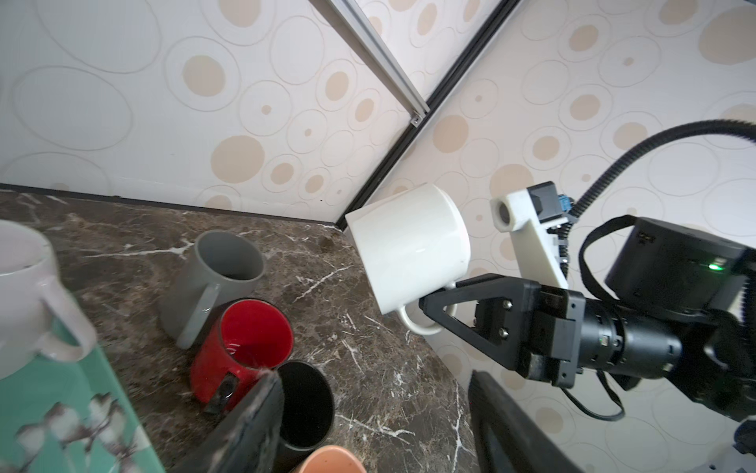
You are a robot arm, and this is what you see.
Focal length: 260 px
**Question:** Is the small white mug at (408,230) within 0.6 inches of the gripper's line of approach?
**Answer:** no

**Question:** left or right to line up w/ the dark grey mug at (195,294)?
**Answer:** left

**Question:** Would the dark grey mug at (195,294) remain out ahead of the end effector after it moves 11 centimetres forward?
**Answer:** yes

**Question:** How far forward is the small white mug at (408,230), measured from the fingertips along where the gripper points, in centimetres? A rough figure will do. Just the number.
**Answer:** 11

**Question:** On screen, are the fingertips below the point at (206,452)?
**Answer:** no

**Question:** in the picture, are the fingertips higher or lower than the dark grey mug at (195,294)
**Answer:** lower

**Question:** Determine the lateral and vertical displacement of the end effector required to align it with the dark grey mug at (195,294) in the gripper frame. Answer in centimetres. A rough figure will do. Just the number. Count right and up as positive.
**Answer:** -19, -9

